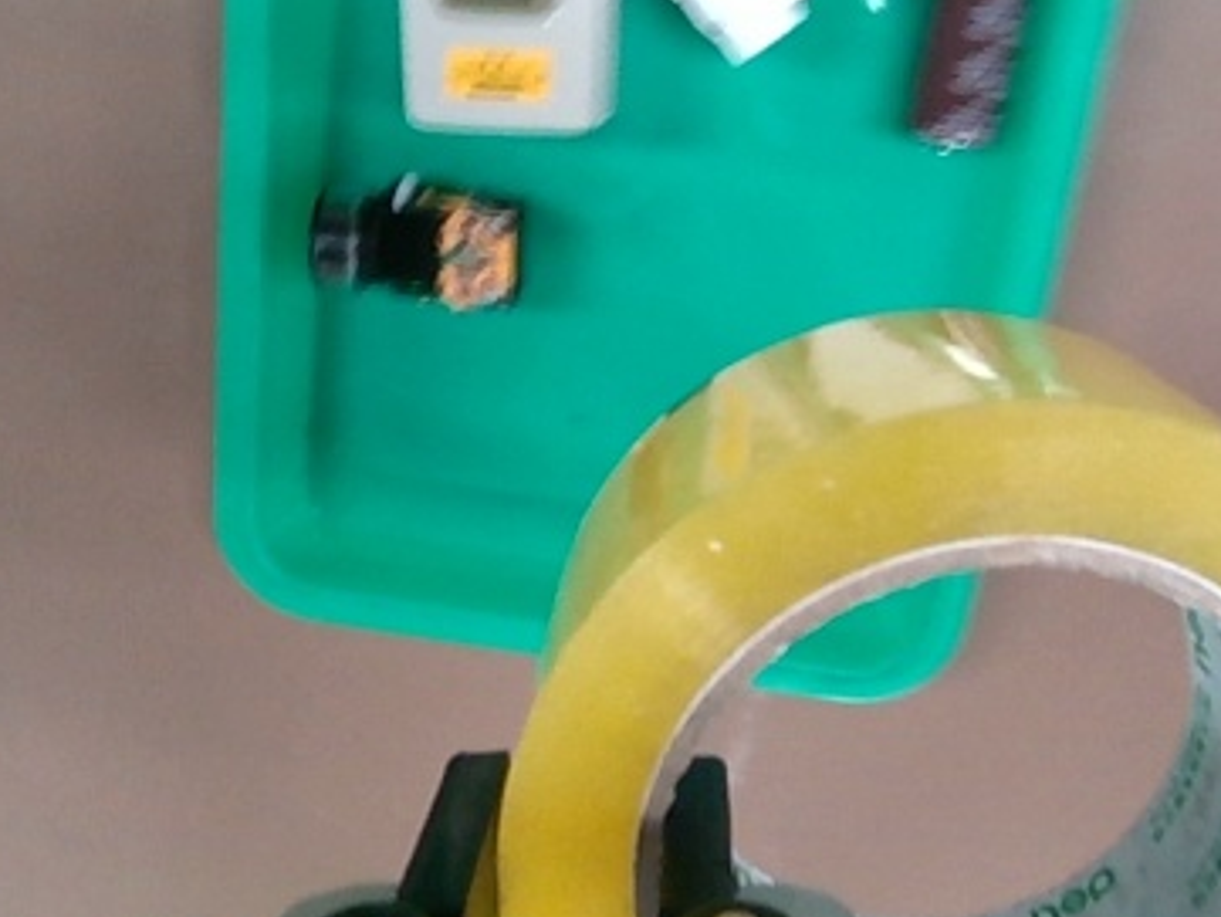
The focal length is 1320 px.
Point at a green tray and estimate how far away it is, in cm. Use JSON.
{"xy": [414, 455], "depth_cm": 47.4}
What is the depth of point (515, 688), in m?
0.507
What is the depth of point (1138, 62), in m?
0.412
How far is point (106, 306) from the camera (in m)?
0.463
